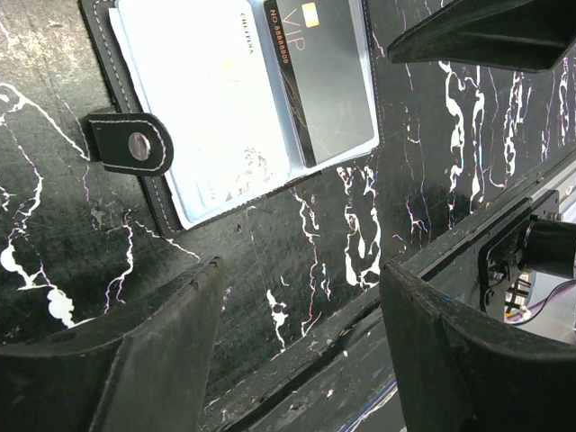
Let me know the depth of the point at (333,223). Measure in metres. -> 0.253
Which of these two is further from the camera: the point at (288,146), the point at (519,153)? -> point at (519,153)
Taking the point at (150,337) as the reference, how far behind it is the point at (21,95) in depth in metres? -> 0.063
The point at (458,184) vs the point at (544,311): is the first one nearer the camera? Write 1 for yes and 0 for no. -> 1
How much is the distance from the point at (519,153) to the point at (544,311) in metres? -> 0.263
